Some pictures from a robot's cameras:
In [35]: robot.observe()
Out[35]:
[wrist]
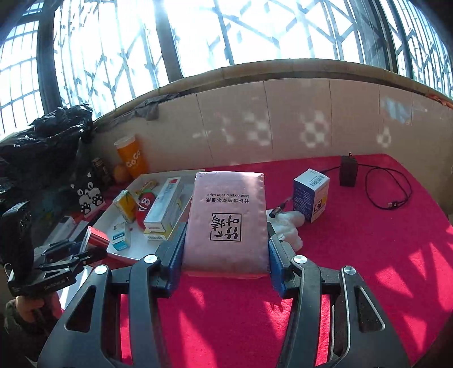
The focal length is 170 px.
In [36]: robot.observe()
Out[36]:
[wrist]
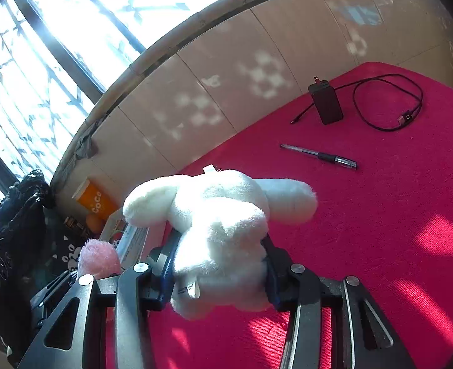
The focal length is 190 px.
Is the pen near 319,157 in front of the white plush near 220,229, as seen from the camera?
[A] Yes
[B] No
B
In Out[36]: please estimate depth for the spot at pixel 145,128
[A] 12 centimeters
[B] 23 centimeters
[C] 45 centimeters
C
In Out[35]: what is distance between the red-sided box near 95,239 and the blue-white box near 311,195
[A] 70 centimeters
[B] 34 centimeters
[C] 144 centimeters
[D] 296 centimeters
B
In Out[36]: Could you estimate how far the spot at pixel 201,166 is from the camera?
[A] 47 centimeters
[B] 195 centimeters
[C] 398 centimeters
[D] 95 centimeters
A
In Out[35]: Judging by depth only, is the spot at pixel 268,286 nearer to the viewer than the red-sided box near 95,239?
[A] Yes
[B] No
B
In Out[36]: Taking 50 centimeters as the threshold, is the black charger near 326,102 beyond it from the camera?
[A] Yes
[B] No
B
